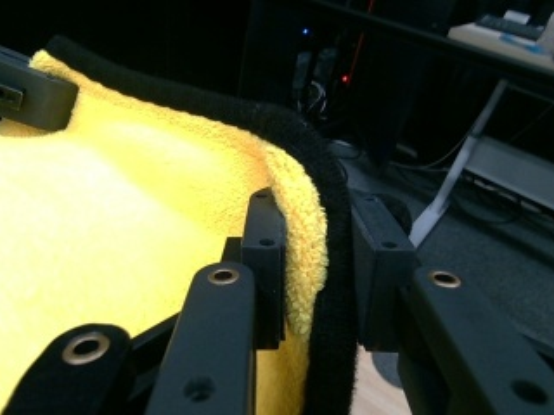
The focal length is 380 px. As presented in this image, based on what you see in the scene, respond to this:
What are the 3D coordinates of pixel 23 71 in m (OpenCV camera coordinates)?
(-0.106, -0.057, 0.158)

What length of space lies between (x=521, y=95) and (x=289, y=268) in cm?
166.7

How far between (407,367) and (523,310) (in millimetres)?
1411

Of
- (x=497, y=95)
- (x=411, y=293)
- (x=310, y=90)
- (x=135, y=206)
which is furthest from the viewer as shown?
(x=310, y=90)

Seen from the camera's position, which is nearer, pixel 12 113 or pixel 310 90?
pixel 12 113

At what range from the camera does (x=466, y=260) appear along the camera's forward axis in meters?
1.36

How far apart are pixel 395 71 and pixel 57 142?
58.06 inches

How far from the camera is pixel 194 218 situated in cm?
13.7

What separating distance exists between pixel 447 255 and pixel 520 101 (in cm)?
65.9

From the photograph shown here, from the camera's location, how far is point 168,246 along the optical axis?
0.432 feet

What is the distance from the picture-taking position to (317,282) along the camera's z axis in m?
0.09

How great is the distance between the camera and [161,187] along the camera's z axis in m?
0.15

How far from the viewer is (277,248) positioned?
7.8cm

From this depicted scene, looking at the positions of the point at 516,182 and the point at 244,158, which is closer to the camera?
the point at 244,158

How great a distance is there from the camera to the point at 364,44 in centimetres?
174.6

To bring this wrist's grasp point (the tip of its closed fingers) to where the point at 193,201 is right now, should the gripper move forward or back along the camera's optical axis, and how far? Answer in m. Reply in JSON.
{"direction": "forward", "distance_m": 0.025}

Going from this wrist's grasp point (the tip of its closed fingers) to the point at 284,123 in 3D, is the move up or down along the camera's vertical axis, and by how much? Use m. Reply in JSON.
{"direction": "up", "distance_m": 0.032}

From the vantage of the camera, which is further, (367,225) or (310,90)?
(310,90)

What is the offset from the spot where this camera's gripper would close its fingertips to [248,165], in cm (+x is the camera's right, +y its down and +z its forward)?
(-1.9, -2.2, 1.0)

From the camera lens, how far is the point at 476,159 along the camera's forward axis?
4.599 ft

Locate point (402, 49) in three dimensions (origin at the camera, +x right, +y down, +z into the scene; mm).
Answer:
(470, -592, 1395)

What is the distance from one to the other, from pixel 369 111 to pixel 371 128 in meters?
0.09

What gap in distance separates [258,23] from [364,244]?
1.30 m

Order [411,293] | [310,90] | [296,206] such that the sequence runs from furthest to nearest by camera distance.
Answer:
1. [310,90]
2. [296,206]
3. [411,293]

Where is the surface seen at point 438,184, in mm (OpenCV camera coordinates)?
(765, -110, 1761)

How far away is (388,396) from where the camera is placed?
288 millimetres

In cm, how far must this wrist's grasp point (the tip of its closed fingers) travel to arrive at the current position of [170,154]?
6.5
